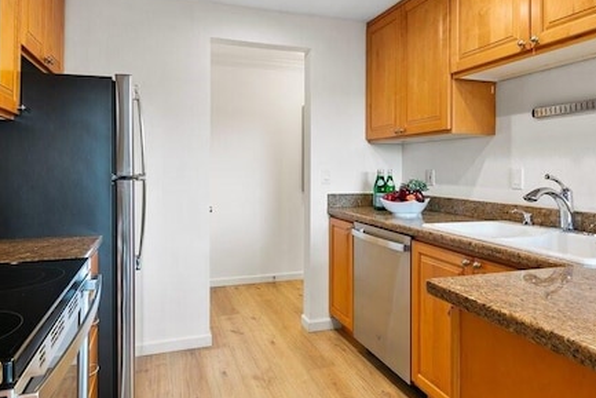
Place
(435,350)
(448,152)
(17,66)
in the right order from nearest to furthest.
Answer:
1. (17,66)
2. (435,350)
3. (448,152)

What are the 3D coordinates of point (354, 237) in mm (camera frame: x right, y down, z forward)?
(366, 244, 2680)

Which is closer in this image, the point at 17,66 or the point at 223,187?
the point at 17,66

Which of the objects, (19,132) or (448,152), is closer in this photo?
(19,132)

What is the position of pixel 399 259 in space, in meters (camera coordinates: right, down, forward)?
(0.55, 0.32, 2.22)

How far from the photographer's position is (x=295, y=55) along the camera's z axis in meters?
4.01

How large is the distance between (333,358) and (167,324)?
1.11 m

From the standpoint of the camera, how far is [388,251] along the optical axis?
230 centimetres

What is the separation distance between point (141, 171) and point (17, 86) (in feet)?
2.26

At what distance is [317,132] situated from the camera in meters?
3.00

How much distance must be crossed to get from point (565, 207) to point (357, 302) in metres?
1.32

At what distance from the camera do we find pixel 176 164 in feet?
8.70

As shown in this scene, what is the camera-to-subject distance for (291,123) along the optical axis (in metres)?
4.30

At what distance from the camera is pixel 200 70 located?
2.65 meters

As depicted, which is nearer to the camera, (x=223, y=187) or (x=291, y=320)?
(x=291, y=320)

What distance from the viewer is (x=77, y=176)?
179 cm

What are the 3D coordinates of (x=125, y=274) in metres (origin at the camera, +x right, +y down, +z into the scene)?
(-0.80, 0.34, 1.87)

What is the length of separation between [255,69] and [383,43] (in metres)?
1.65

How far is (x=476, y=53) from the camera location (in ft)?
6.76

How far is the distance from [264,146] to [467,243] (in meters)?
2.82

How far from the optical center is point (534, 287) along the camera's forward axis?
1.03 metres

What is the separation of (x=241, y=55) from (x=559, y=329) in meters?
3.72

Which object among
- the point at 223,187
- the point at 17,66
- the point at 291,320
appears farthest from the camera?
the point at 223,187
